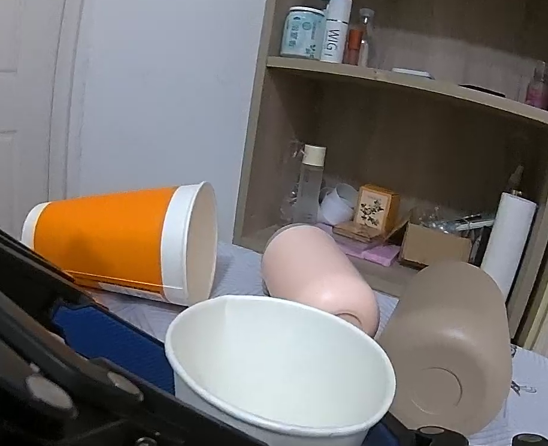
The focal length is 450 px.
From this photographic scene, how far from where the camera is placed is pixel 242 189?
77.3 centimetres

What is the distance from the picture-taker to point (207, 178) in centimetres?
121.1

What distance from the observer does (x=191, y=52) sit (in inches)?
45.89

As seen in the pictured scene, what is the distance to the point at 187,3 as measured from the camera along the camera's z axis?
1142mm

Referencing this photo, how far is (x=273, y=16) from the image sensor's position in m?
0.693

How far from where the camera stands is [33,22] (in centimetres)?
112.4

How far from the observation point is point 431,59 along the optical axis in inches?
32.83

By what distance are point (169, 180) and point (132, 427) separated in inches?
48.88

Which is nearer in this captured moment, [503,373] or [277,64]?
[503,373]

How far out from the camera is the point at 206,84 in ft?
3.817

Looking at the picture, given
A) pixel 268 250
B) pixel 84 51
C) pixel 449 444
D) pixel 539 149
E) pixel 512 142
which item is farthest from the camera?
pixel 84 51

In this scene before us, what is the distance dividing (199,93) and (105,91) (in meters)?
0.363

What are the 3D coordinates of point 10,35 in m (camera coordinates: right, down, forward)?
(-0.752, -0.590, 1.064)

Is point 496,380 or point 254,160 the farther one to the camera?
point 254,160

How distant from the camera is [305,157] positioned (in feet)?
2.806

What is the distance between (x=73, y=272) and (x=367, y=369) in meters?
0.239

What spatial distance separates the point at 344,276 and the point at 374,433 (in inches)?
6.51

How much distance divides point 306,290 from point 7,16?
128.9cm

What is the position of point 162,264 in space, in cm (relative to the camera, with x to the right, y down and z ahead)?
(-7.0, 2.5, 27.5)

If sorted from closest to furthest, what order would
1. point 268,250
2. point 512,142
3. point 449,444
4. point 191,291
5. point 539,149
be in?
1. point 449,444
2. point 191,291
3. point 268,250
4. point 539,149
5. point 512,142

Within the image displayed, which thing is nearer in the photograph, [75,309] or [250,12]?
[75,309]

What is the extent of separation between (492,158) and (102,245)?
30.42 inches

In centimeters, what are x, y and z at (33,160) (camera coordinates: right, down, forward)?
(-75.8, -23.1, 127.6)
